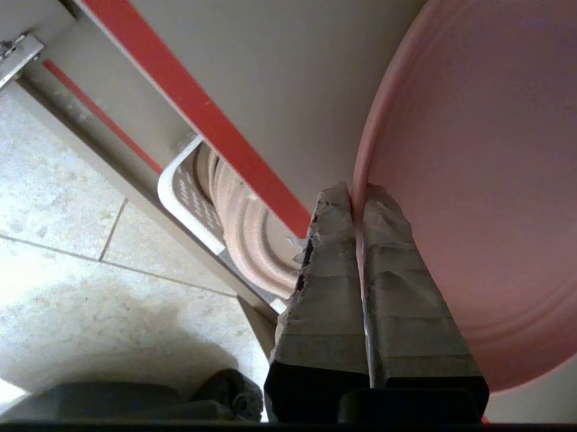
<question>The dish @ (538, 180) and the spot at (81, 317): distance in centimeters?</question>
<answer>about 62.7 centimeters</answer>
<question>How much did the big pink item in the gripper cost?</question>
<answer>The photo doesn't show its price, so I can't tell.</answer>
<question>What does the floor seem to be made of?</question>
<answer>It seems to be made of stone or ceramic tiles.</answer>
<question>What depth does the camera see the spot at (89, 370) at in centimeters?</question>
<answer>about 63.0 centimeters</answer>
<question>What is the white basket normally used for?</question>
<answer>Holding and storing things</answer>
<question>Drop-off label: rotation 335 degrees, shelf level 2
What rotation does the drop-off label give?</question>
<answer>The label gives a rotation of 335 degrees.</answer>
<question>how far away is the dish @ (538, 180) from the camera in this shot
I need it in centimeters.</question>
<answer>about 18.8 centimeters</answer>
